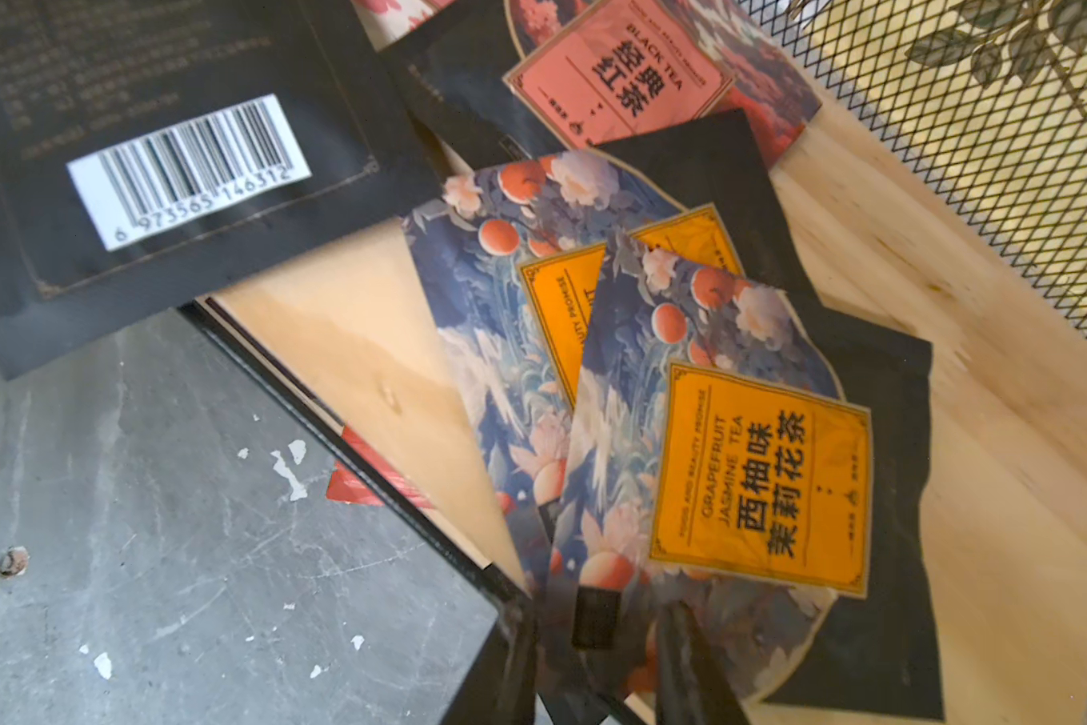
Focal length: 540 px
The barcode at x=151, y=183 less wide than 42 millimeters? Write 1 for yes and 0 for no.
1
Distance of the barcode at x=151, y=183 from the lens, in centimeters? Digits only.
9.7
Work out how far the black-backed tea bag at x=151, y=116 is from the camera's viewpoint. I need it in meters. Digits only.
0.099
